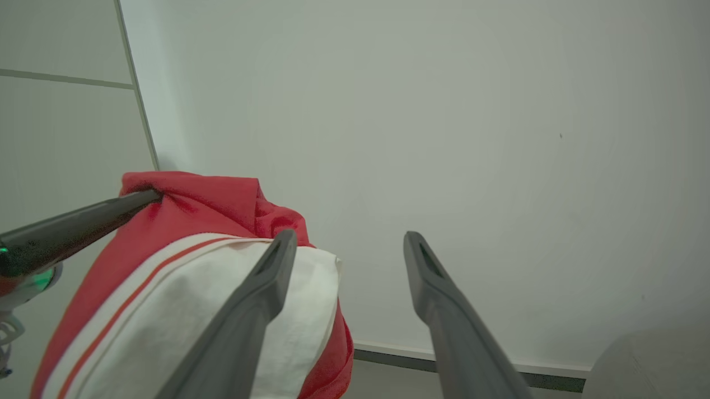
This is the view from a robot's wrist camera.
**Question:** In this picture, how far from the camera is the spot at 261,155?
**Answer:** It's 79.2 centimetres away.

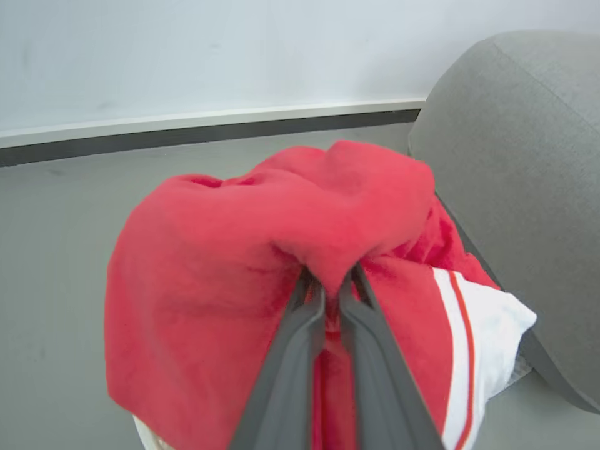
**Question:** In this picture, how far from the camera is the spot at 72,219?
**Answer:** It's 53.9 centimetres away.

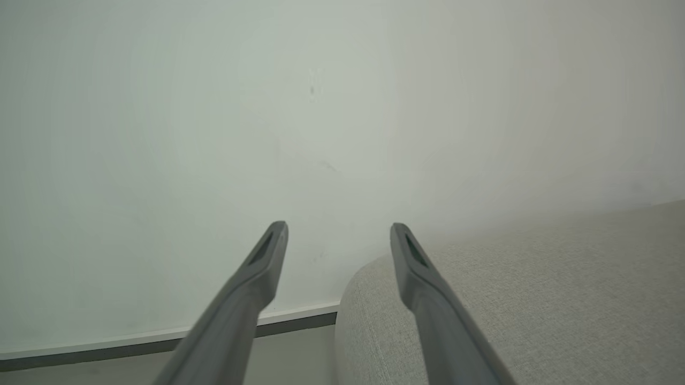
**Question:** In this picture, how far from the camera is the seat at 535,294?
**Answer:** It's 26.6 centimetres away.

